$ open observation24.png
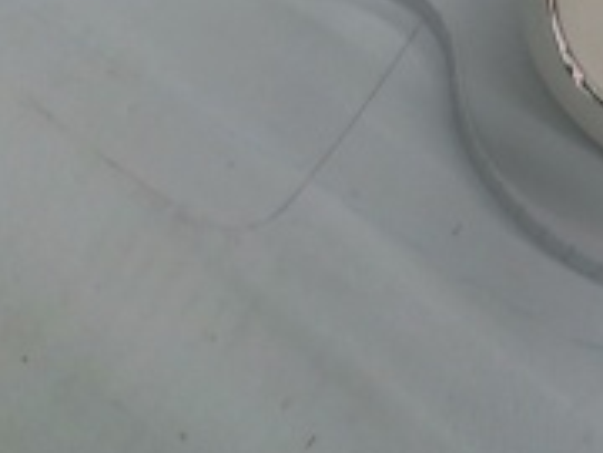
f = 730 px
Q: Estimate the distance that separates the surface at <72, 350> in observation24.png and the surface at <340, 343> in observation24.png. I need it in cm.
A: 9.9
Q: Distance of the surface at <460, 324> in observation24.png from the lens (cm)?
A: 25.5
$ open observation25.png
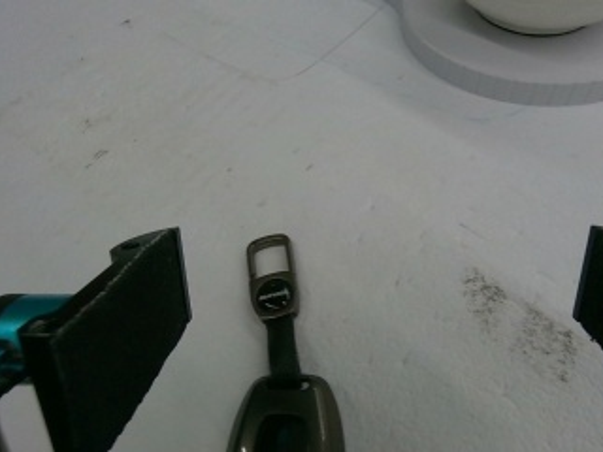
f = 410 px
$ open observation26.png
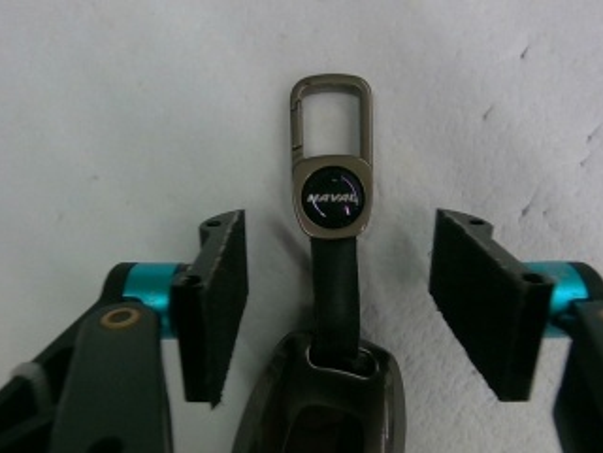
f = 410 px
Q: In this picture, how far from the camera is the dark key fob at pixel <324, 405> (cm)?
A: 9.2
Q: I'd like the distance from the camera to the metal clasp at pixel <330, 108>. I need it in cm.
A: 11.0
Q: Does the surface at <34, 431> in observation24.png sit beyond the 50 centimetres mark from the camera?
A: no
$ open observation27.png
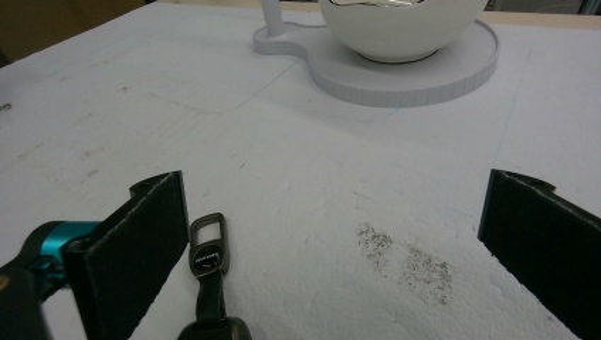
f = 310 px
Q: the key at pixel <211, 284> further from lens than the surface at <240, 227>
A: no
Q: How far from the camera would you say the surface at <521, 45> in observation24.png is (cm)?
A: 26.8
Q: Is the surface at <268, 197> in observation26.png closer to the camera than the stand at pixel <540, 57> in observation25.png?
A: yes
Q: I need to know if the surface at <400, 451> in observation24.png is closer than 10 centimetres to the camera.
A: no
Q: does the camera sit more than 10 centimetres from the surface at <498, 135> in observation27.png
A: yes
